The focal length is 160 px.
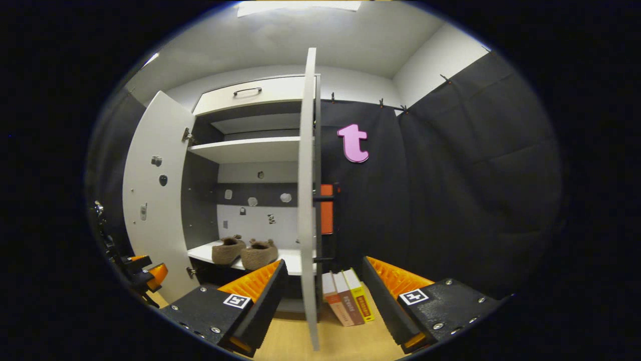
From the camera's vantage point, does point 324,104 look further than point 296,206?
Yes

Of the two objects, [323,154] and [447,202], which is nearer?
[447,202]

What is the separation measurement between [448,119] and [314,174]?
80.0cm

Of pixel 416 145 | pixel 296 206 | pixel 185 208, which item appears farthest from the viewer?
pixel 416 145

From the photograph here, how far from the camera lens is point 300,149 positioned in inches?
7.09

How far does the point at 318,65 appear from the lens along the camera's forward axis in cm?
152.9

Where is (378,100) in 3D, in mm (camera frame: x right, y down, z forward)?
(649, -1094, 1507)

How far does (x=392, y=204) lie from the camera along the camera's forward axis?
84.3cm

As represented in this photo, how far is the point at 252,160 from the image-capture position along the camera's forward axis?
0.678 meters

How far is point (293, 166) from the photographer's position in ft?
2.387

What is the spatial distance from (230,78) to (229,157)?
1.771m

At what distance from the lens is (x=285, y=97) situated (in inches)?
17.60

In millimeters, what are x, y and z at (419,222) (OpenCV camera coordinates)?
(554, 246, 760)

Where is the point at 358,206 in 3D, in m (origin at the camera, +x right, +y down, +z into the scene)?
(0.203, 0.140, 0.860)

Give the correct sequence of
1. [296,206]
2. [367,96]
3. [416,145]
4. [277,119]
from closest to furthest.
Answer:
[277,119] < [296,206] < [416,145] < [367,96]

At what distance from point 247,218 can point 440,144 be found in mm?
1080

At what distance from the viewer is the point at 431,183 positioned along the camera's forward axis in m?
0.717

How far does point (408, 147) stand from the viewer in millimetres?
901

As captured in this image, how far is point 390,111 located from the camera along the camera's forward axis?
0.963 m

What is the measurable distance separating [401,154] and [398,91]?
1381 mm

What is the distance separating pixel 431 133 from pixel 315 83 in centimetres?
70.2

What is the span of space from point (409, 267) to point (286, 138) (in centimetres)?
99.5
